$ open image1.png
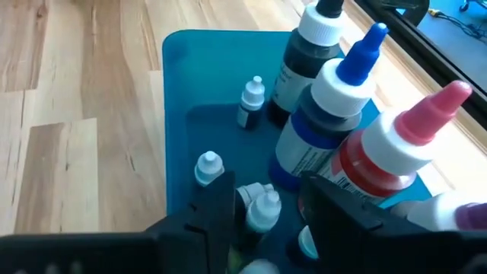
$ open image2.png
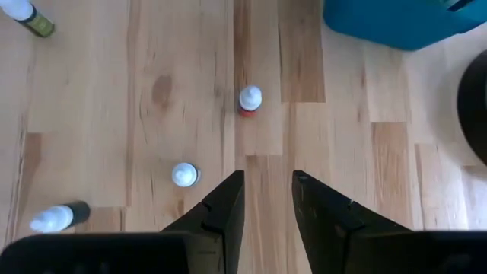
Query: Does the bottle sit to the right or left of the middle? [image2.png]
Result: left
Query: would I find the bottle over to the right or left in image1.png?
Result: right
